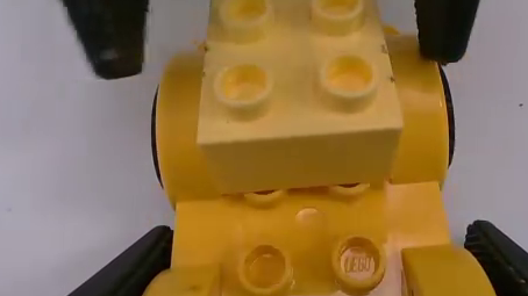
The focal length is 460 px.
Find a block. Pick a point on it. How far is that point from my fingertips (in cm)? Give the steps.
Where the fingertips would meet: pixel (321, 250), depth ≈ 9.5 cm
Block: pixel (300, 110), depth ≈ 7.2 cm
Ahead = object depth - fingertip depth = 7.2 - 9.5 = -2.3 cm
Right of the fingertips ≈ -0.3 cm
Down from the fingertips ≈ -3.0 cm
Straight-line distance = √(ahead² + right² + down²) = √((-2.3)² + (-0.3)² + (-3.0)²) = 3.8 cm
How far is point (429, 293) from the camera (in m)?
0.07
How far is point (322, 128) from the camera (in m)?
0.07
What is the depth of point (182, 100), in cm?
8.4
